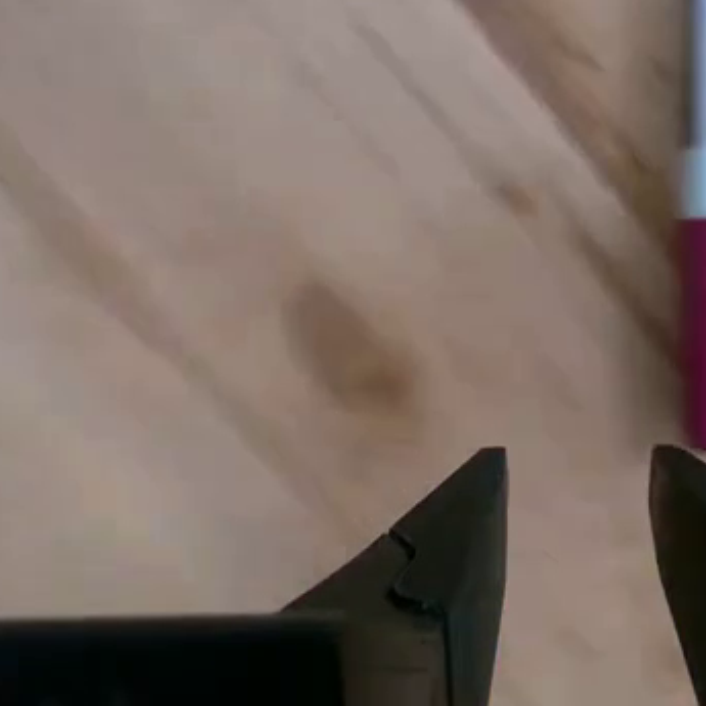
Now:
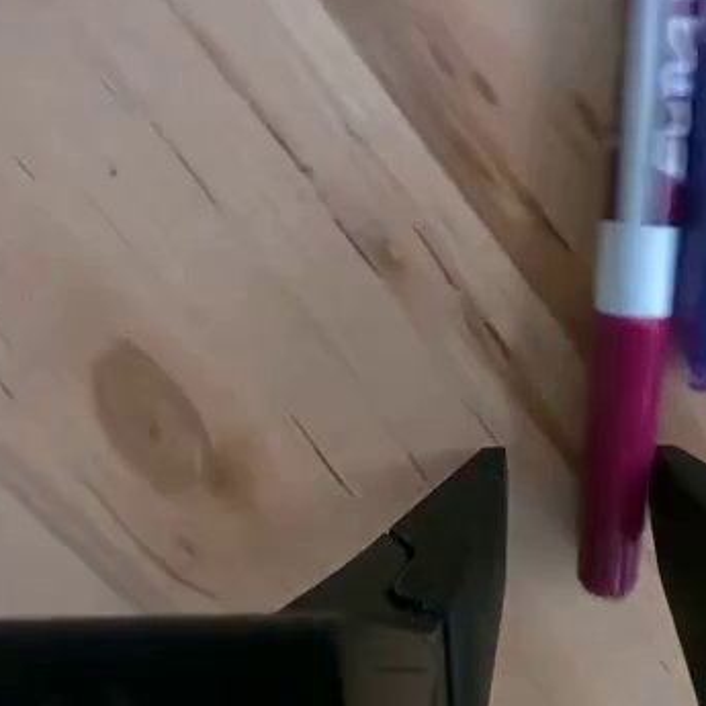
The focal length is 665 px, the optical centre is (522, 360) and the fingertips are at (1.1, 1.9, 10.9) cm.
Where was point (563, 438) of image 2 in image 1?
[660, 327]
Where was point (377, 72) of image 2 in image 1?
[507, 58]
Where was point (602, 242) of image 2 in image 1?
[682, 165]
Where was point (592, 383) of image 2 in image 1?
[680, 279]
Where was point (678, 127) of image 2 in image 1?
out of view
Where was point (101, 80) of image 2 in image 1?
[289, 72]
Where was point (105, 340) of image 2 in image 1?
[296, 280]
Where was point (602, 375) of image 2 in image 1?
[692, 264]
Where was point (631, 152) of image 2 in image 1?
[701, 92]
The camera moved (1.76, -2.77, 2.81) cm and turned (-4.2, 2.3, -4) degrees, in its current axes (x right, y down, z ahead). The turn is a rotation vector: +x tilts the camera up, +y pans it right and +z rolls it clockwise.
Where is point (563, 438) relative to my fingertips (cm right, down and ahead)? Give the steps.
Match in image 1: (660, 327)
Lens distortion: small
Corrected for the turn = (660, 327) rotated by (4.2, -2.3, 4) degrees = (637, 287)
Parallax in y = 287 − 438 = -151 px
Pixels from centre = 287 − 360 = -73 px
Depth = (focal length × move down − pixels from centre × move ahead) ÷ parallax = (665 × (-2.77) − (-73) × 2.81) ÷ (-151) = (-1842.05 − (-205.13)) ÷ (-151) = -1636.92 ÷ (-151) = 10.8 cm
Right of the camera = (x − centre x) × depth ÷ focal length = (563 − 522) × 10.8 ÷ 665 = 0.7 cm
Down from the camera = (y − centre y) × depth ÷ focal length = (438 − 360) × 10.8 ÷ 665 = 1.3 cm
Offset = (right, down, depth) − fingertips = (0.7, 1.3, 10.8) − (1.1, 1.9, 10.9) = (-0.4, -0.6, -0.1) cm
Between the fingers? yes
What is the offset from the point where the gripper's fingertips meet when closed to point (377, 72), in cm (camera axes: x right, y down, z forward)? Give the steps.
Match in image 1: (507, 58)
Lens distortion: small
Corrected for the turn = (507, 58) rotated by (4.2, -2.3, 4) degrees = (503, -5)
Parallax in x = 503 − 377 = 126 px
Pixels from centre = 503 − 522 = -19 px
Depth = (focal length × move right − pixels from centre × move ahead) ÷ parallax = (665 × 1.76 − (-19) × 2.81) ÷ 126 = (1170.4 − (-53.39)) ÷ 126 = 1223.79 ÷ 126 = 9.7 cm
Right of the camera = (x − centre x) × depth ÷ focal length = (377 − 522) × 9.7 ÷ 665 = -2.1 cm
Down from the camera = (y − centre y) × depth ÷ focal length = (72 − 360) × 9.7 ÷ 665 = -4.2 cm
Offset = (right, down, depth) − fingertips = (-2.1, -4.2, 9.7) − (1.1, 1.9, 10.9) = (-3.2, -6.1, -1.2) cm
Between the fingers? no
